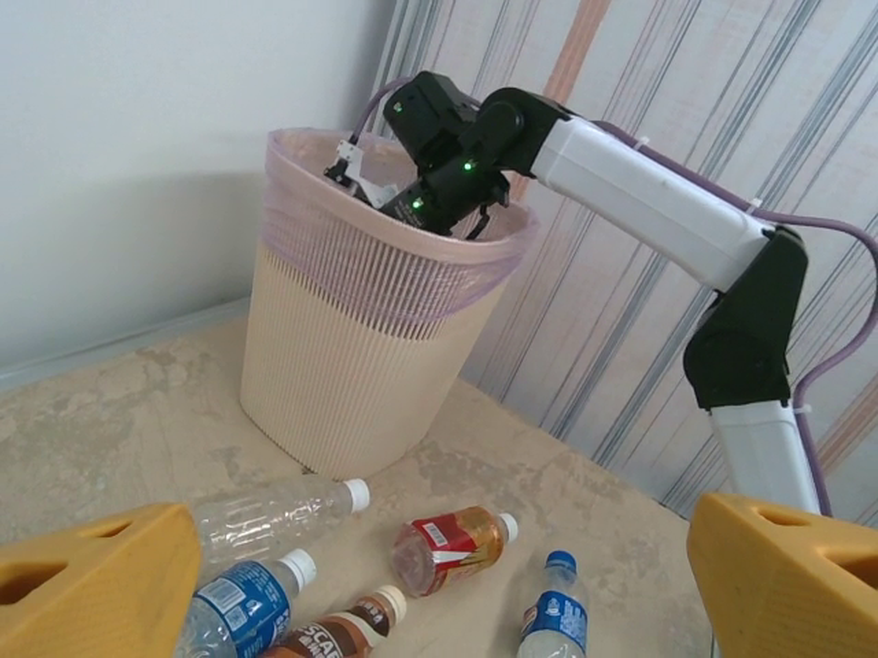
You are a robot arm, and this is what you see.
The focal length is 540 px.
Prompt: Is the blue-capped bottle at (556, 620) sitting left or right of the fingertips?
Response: Right

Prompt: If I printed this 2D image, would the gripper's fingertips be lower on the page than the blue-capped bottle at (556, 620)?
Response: No

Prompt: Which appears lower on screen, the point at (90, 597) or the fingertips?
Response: The point at (90, 597)

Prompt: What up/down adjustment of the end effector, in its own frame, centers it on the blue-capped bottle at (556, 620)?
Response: 34.8cm down

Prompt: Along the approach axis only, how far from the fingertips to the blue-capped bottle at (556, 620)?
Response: ~22.5cm

